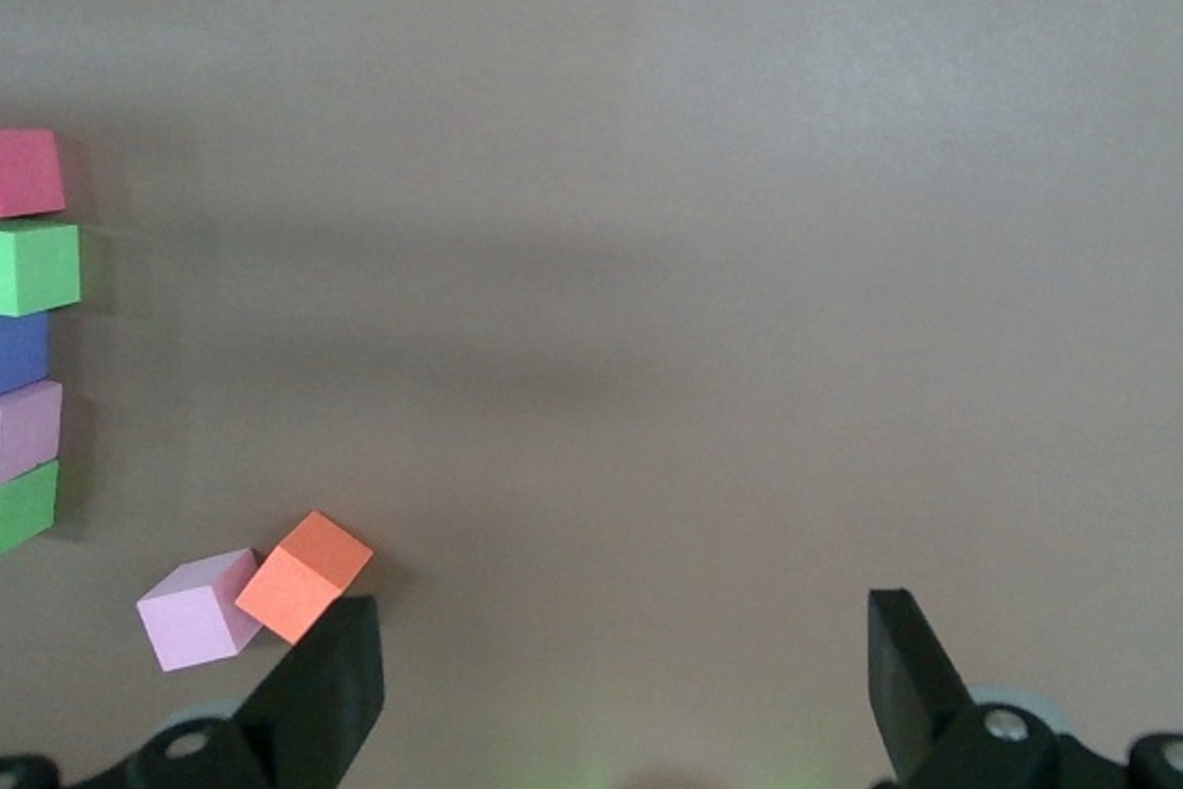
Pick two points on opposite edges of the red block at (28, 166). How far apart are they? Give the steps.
Actual size ≈ 6.2 cm
Opposite edges: (28, 129), (28, 215)
Apparent size = 215 - 129 = 86 px
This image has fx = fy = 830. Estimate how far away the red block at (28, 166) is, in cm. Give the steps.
Distance from the camera = focal length · actual size / apparent size = 830 · 6.2 / 86 = 59.8 cm
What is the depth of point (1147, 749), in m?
0.098
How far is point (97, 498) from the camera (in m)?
0.680
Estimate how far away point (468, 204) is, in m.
0.613
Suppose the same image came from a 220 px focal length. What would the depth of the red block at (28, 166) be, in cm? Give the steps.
Distance from the camera = focal length · actual size / apparent size = 220 · 6.2 / 86 = 15.9 cm
